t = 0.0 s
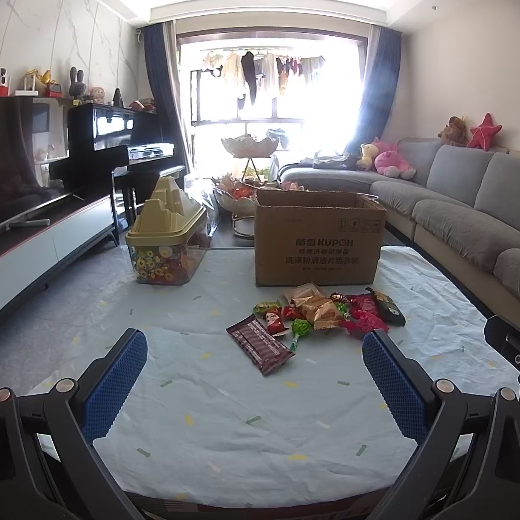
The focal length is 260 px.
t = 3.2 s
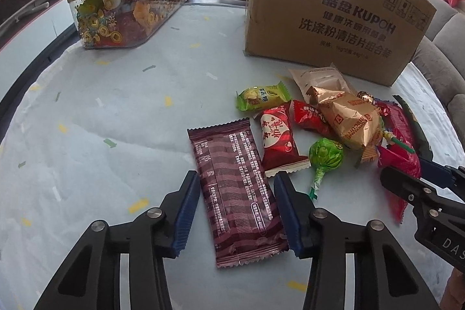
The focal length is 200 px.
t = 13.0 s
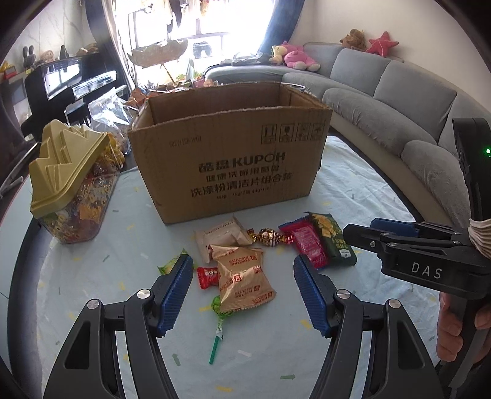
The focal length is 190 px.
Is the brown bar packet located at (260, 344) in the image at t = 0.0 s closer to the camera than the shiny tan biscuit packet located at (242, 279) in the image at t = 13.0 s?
nope

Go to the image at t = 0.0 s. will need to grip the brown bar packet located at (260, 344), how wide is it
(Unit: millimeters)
approx. 40 mm

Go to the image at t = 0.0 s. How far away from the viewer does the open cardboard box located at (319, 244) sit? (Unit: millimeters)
approx. 435 mm

